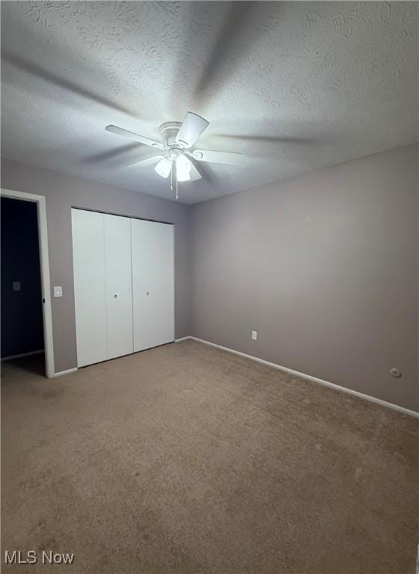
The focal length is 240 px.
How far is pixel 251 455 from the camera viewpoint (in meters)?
1.69

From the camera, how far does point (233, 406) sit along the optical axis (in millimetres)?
2271

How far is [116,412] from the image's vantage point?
2146mm

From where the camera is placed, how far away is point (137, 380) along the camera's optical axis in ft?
8.95

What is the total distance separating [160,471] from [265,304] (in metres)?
2.20

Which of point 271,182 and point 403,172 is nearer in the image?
point 403,172

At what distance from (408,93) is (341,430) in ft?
7.97

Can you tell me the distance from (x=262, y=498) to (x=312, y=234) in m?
2.44

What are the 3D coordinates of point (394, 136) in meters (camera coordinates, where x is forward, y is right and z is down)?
(1.93, 1.51, -1.23)

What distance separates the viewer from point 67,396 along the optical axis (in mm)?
2389

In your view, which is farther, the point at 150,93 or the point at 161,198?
the point at 161,198

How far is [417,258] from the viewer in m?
2.10

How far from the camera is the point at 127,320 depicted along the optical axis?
344cm

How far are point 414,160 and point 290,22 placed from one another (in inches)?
69.8

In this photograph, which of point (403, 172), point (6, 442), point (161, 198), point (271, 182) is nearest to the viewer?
point (6, 442)

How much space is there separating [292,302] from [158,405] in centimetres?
191

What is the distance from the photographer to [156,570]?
1.05 meters

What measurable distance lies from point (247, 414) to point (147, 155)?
2618 mm

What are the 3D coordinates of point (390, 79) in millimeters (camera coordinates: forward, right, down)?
(1334, 1020, -1172)

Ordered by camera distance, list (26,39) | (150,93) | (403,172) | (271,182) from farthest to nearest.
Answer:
(271,182)
(403,172)
(150,93)
(26,39)

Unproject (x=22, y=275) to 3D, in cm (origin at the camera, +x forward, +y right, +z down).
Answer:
(356, -281, -17)

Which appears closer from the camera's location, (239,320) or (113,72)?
(113,72)

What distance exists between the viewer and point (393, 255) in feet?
7.23
